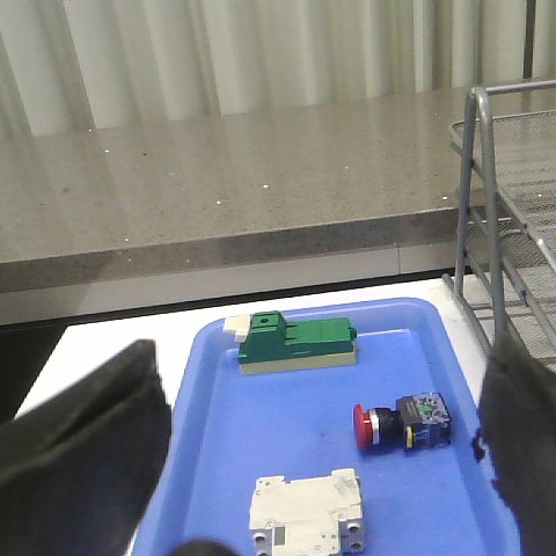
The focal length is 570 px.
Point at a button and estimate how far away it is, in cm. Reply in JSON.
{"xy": [401, 425], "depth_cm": 46.7}
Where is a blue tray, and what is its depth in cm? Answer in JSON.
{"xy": [214, 383], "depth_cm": 57.3}
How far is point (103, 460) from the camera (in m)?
0.083
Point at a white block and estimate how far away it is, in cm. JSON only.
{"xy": [307, 514], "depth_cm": 38.7}
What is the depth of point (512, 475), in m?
0.098
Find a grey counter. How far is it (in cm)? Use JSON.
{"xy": [191, 187], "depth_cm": 84.0}
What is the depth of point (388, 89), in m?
1.259
